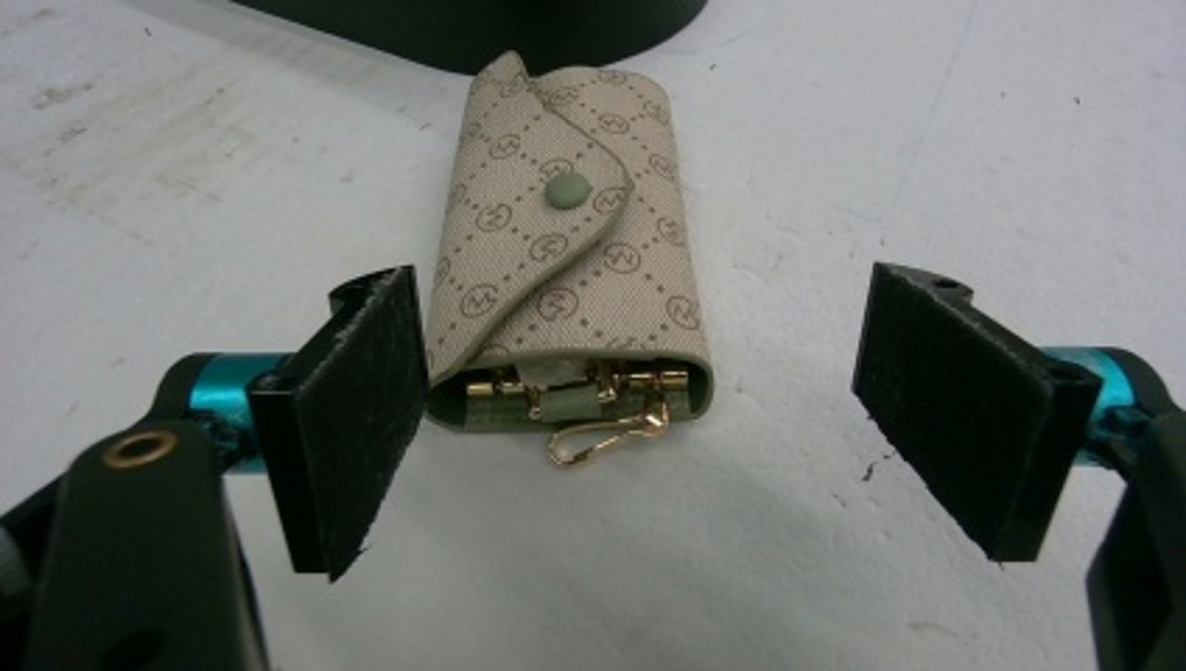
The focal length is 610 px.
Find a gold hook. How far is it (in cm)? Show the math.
Position in the image: (647, 423)
Endpoints: (549, 457), (666, 410)
Size in pixels = √((666 - 549)² + (457 - 410)²) = 126 px
Physical size ≈ 2.7 cm
Depth = focal length · physical size / size in pixels = 610 · 2.7 / 126 = 13.1 cm
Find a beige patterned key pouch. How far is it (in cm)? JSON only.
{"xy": [566, 328], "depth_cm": 12.2}
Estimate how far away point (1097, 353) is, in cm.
8.2
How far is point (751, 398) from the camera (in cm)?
14.0
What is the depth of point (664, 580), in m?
0.117
